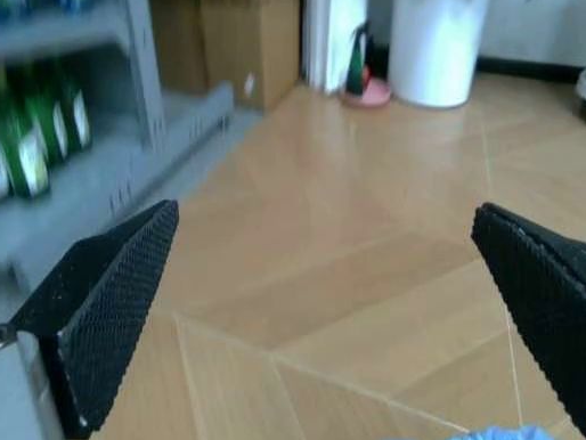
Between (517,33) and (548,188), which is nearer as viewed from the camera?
(548,188)

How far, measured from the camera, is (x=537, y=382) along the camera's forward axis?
1.998 ft

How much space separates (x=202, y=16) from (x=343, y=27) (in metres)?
0.555

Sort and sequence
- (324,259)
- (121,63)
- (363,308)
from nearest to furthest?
(363,308)
(324,259)
(121,63)

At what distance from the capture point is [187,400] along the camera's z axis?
59.9 centimetres

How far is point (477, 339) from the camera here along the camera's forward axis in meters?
0.674

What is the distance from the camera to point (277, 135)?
4.232 ft

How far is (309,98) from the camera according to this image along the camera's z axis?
60.16 inches

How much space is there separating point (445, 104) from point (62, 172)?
1324 millimetres

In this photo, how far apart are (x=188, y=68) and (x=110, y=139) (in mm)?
542

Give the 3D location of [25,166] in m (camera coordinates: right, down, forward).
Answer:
(-0.540, -0.081, 0.747)

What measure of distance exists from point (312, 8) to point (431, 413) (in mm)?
1271

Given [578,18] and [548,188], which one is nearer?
[548,188]

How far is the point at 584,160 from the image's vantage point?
1.167m

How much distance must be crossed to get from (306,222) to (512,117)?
99.4 centimetres

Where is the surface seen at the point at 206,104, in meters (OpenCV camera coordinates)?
(-0.278, -0.281, 1.195)

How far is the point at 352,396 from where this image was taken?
23.57 inches

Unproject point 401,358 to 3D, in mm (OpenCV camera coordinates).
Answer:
(190, 180, 646)

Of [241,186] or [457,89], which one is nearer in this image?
[241,186]

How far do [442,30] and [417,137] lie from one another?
1.126 ft

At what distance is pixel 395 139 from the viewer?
4.145 feet

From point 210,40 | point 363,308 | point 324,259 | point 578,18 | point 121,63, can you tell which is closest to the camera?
point 363,308

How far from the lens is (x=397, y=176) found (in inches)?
43.05
